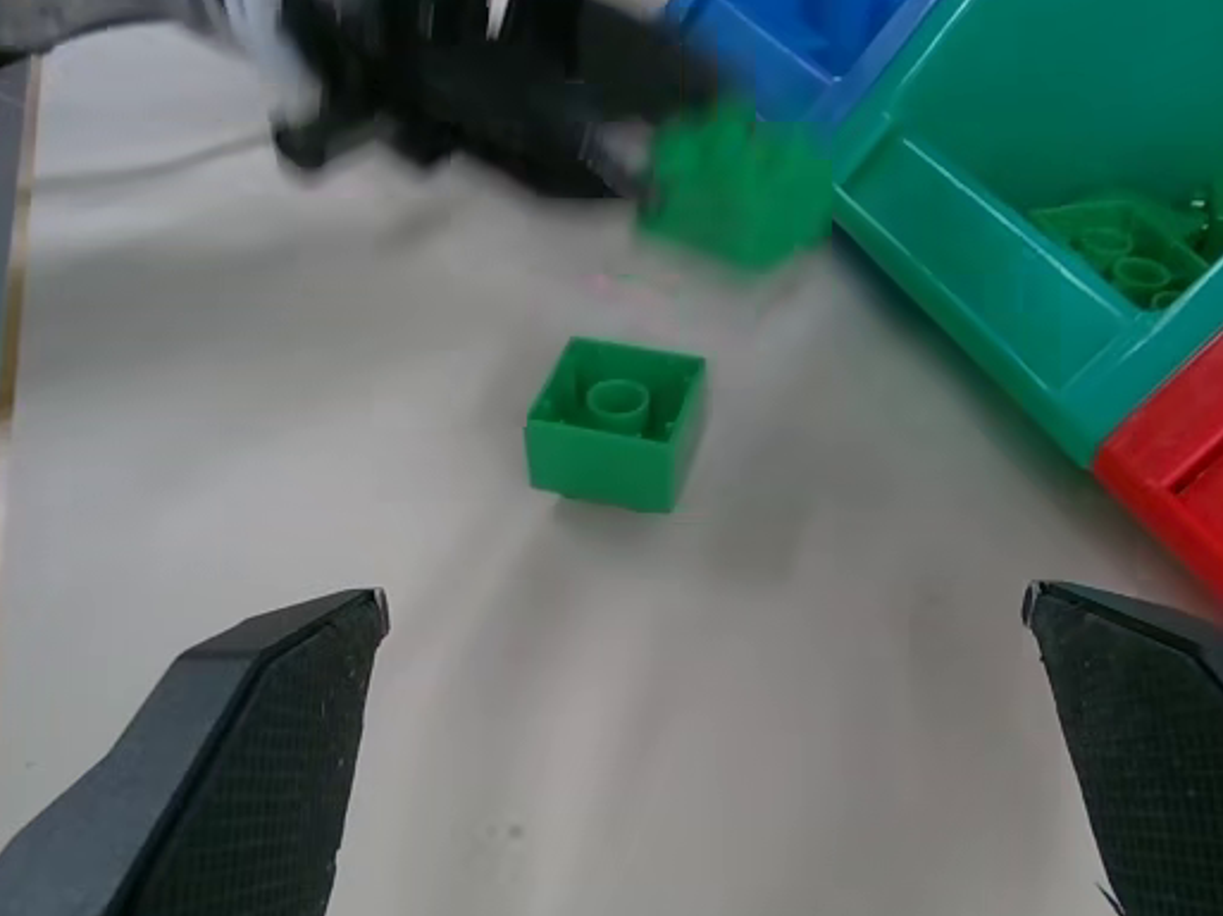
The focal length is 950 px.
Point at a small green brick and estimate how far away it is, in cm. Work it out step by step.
Position in the image: (618, 416)
Edges: (600, 501), (630, 344)
Size in the image = √((630 − 600)² + (501 − 344)²) = 160 px
Real size ≈ 3.5 cm
Depth = focal length × real size ÷ size in the image = 950 × 3.5 ÷ 160 = 20.8 cm
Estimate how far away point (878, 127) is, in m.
0.236
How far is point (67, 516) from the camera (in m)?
0.207
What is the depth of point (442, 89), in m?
0.214
